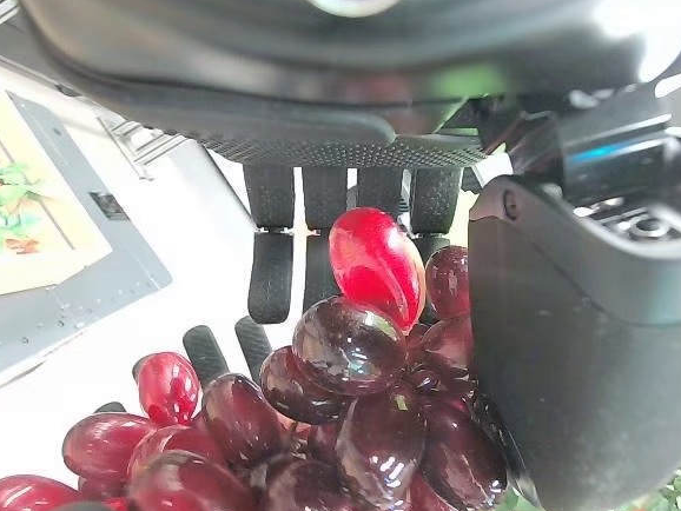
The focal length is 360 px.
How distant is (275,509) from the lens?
66mm

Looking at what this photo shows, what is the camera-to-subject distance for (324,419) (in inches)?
2.95

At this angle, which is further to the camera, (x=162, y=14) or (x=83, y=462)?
(x=83, y=462)

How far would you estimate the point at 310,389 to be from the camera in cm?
7.3

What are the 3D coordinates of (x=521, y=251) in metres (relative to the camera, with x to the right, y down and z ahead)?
(0.026, -0.001, 0.051)

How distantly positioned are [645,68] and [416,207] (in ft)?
0.292

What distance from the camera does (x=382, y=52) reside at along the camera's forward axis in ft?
0.131

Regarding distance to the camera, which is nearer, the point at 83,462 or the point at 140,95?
the point at 140,95

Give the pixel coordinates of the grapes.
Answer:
[351, 367]

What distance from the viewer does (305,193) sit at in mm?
136

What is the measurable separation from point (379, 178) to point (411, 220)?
0.89 inches

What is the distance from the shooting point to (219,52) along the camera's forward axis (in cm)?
4.0

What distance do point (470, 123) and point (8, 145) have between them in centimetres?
79.8

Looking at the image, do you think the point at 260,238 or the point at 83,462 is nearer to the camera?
the point at 83,462

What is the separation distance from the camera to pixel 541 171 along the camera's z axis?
0.050m

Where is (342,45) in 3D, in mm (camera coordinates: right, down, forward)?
(0, -22, 39)

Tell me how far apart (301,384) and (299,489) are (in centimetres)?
1.9

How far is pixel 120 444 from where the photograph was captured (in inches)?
3.21
